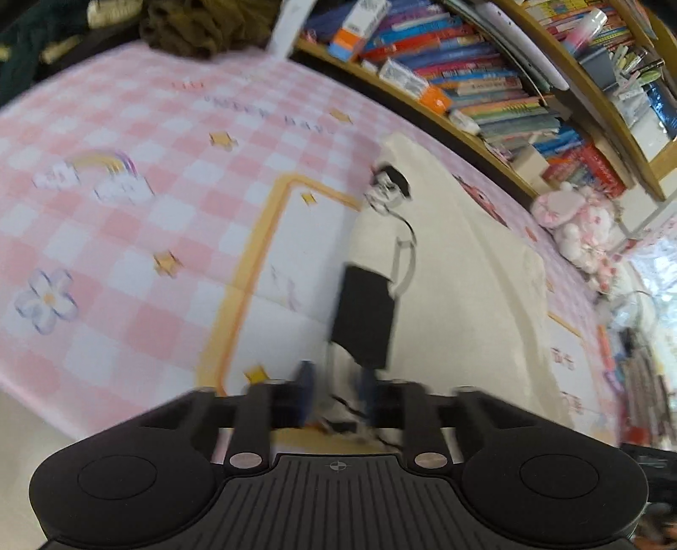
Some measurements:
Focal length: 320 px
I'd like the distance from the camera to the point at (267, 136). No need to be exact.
It's 28 cm away.
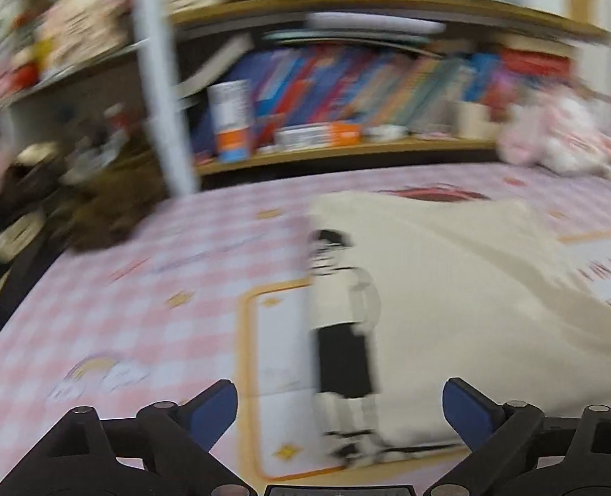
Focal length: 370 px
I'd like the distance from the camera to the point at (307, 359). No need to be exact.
It's 27 cm away.
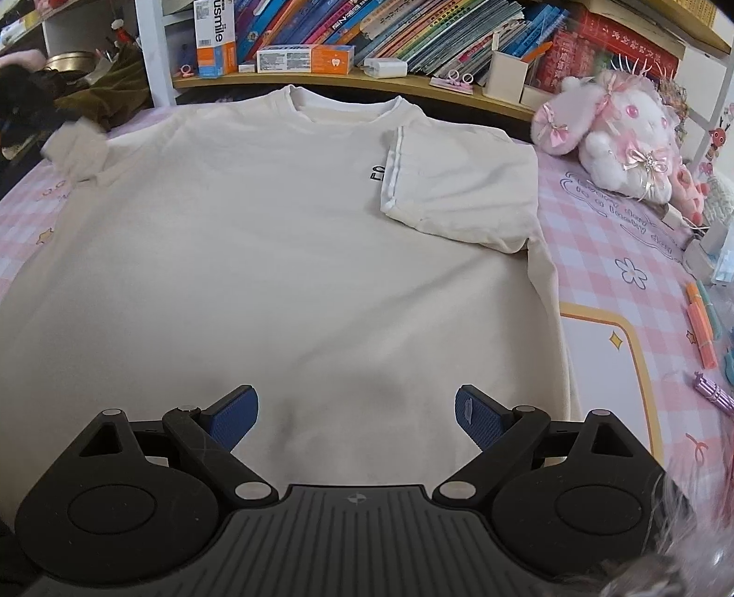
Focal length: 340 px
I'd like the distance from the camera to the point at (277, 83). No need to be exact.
It's 47 cm away.
